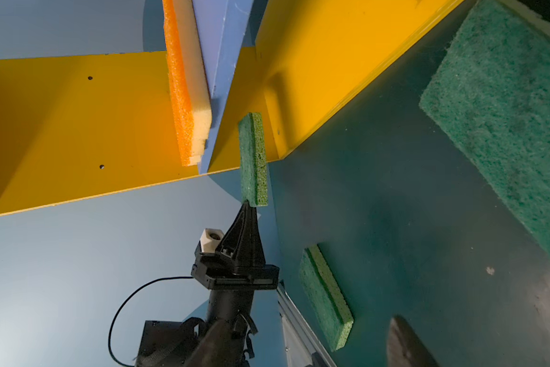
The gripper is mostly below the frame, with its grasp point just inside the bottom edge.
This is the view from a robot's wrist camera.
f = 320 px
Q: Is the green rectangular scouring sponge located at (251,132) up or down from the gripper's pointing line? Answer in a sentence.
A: In gripper coordinates, pointing straight at the green rectangular scouring sponge located at (251,132) requires the gripper to move down.
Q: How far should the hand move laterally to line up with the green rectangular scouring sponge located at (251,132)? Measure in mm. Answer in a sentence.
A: Measured sideways from the fingers, the position of the green rectangular scouring sponge located at (251,132) is 64 millimetres left.
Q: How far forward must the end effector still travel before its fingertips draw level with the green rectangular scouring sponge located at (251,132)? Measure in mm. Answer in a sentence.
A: In the pointing direction, the distance still to close between the jaws and the green rectangular scouring sponge located at (251,132) is 327 millimetres.
